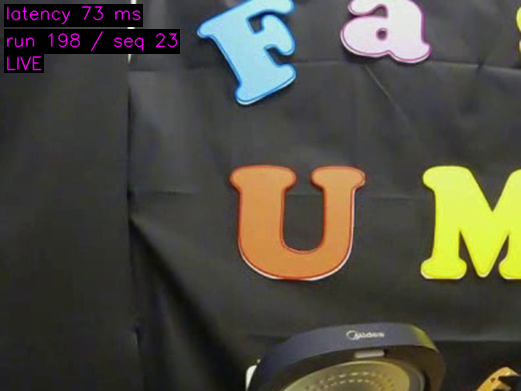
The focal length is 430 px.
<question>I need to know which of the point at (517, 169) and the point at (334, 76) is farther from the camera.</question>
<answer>The point at (334, 76).</answer>
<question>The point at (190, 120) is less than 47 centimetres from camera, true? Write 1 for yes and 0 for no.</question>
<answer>0</answer>
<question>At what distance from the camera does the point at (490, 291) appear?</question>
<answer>85.6 centimetres.</answer>
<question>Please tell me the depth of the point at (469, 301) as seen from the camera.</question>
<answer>86.9 centimetres.</answer>
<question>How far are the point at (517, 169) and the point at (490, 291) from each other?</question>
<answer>32.6 centimetres.</answer>
